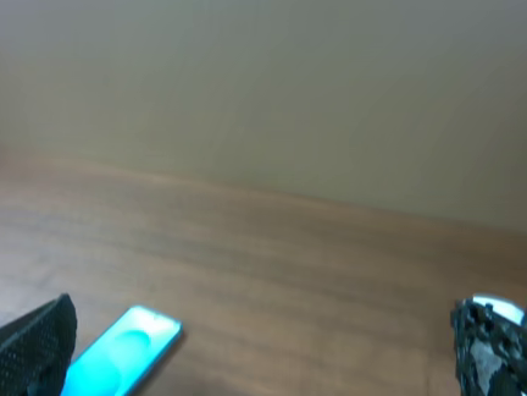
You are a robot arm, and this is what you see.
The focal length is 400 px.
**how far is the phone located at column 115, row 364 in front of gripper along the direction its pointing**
The fingertips would draw level with the phone located at column 115, row 364 after a forward move of 18.9 cm.

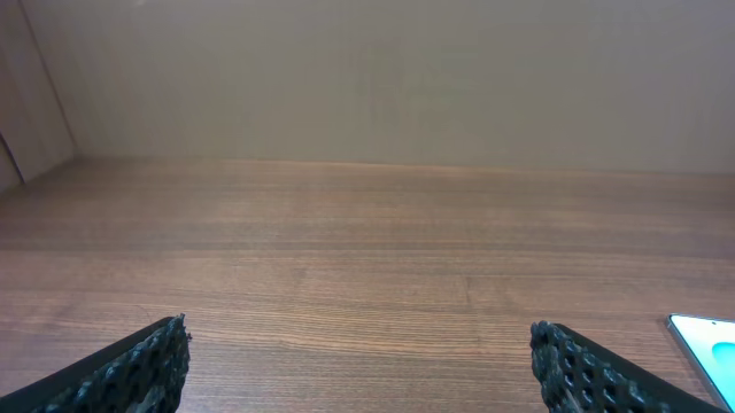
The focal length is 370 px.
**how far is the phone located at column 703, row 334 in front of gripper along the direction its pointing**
The fingertips would draw level with the phone located at column 703, row 334 after a forward move of 16.0 cm.

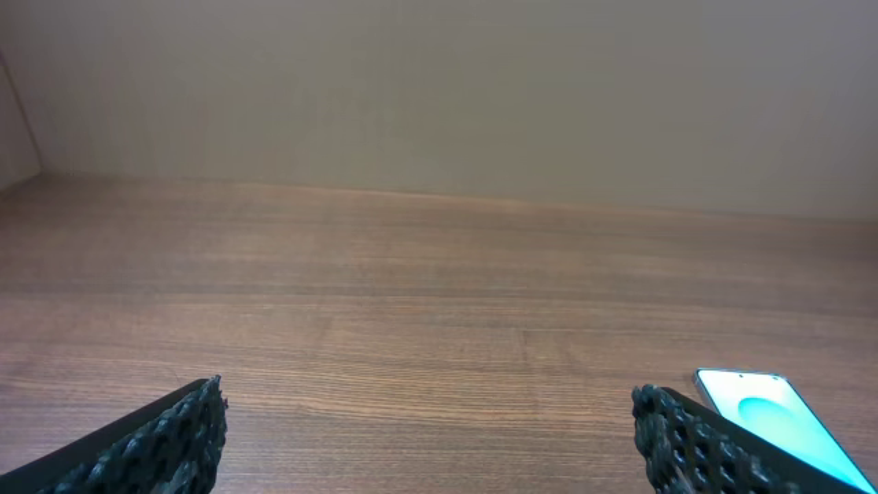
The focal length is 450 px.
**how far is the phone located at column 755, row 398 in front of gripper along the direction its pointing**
The fingertips would draw level with the phone located at column 755, row 398 after a forward move of 17.2 cm.

